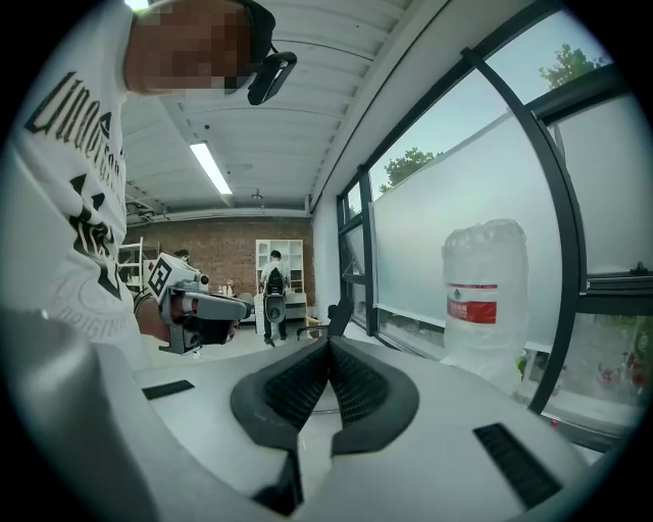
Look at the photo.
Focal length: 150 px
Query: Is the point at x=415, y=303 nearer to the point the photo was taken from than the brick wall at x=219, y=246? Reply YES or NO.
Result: YES
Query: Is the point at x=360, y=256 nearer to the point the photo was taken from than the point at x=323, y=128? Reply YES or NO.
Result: NO
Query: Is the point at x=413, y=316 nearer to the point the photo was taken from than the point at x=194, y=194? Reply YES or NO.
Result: YES
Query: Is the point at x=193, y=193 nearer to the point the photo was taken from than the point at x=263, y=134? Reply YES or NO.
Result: NO
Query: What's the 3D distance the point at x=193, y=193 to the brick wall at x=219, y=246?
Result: 1.3 meters
